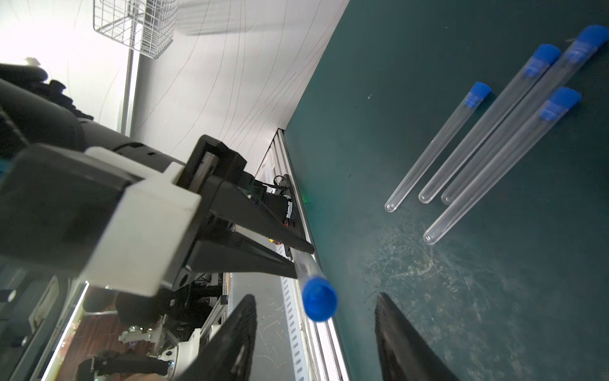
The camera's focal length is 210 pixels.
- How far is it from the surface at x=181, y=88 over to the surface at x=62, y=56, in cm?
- 22.7 cm
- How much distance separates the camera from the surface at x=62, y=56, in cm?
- 46.9 cm or so.
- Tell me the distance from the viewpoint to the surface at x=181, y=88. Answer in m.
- Estimated at 0.559 m.
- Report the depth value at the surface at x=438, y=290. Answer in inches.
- Roughly 8.5 in.
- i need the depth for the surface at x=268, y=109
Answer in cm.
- Close to 64.4 cm.
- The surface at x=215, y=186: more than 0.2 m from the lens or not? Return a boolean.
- false
